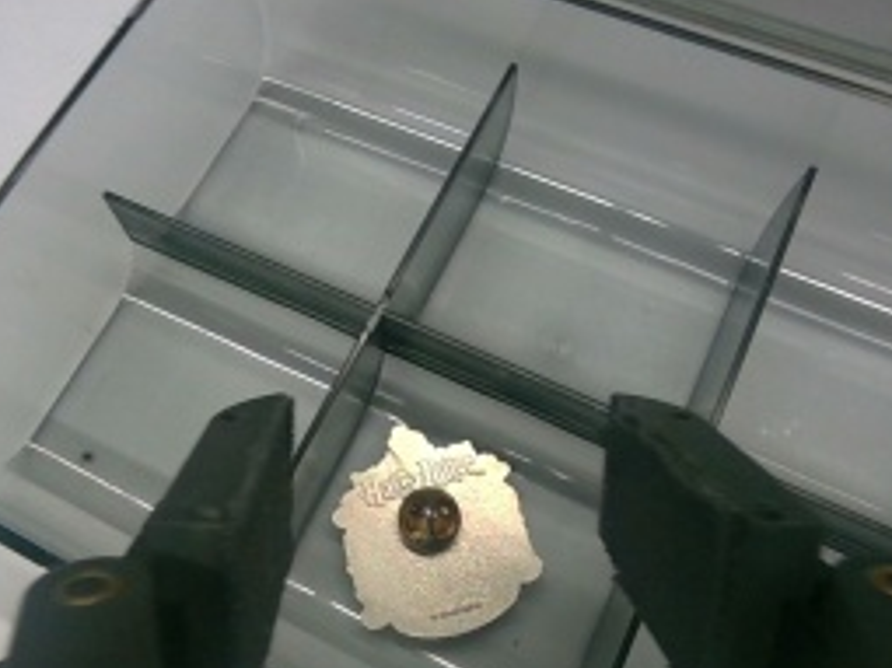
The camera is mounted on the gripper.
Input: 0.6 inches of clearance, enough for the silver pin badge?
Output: No.
